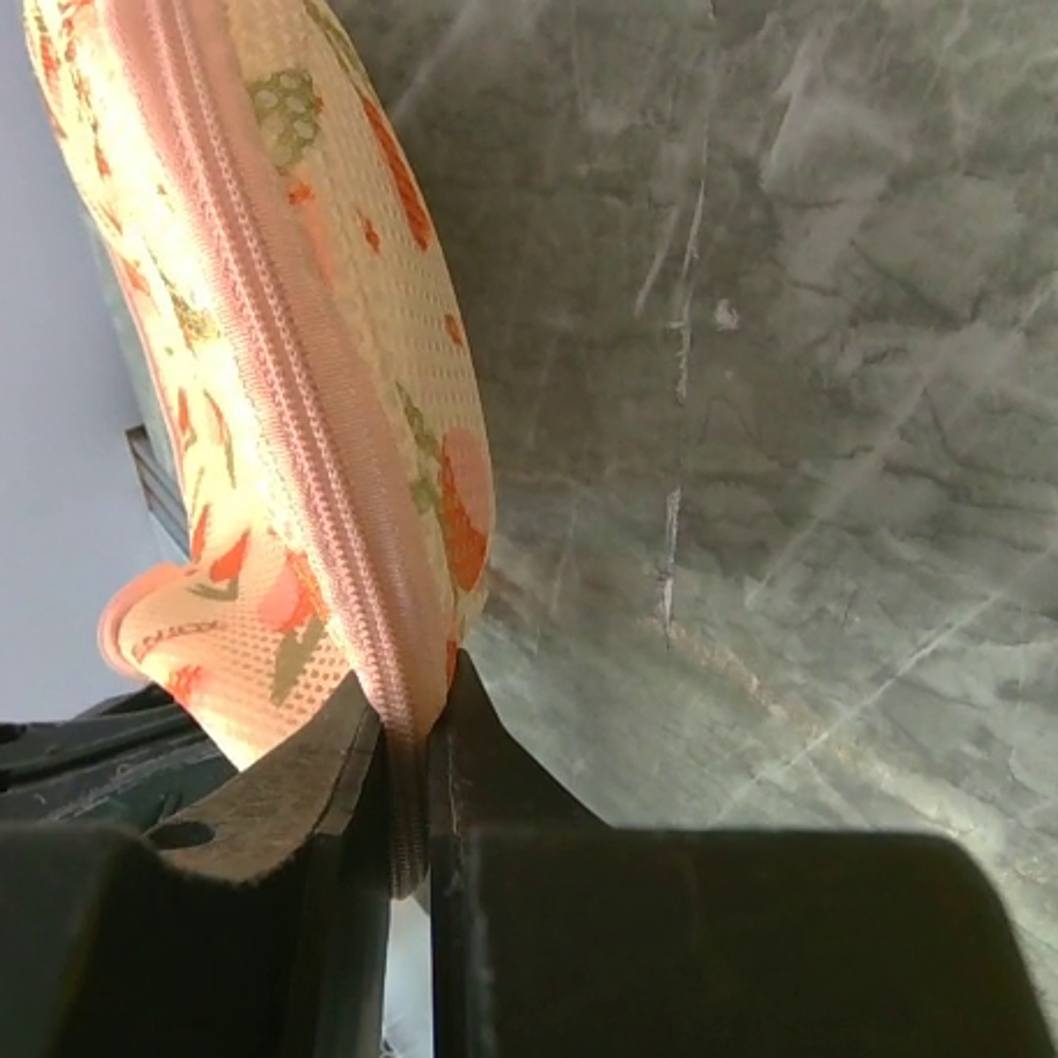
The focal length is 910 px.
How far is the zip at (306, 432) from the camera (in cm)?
11.2
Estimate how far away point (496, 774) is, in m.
0.090
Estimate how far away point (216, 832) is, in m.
0.073
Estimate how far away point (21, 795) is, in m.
0.209
